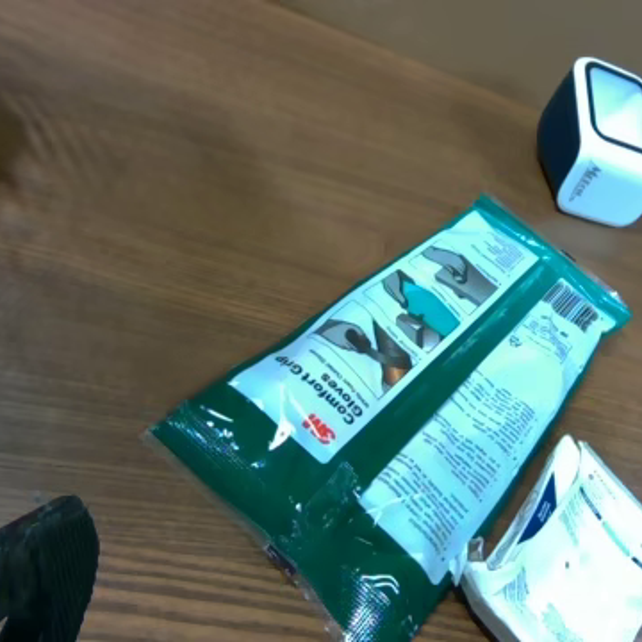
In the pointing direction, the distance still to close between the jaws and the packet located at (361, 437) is fifteen centimetres.
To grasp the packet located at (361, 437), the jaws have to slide left.
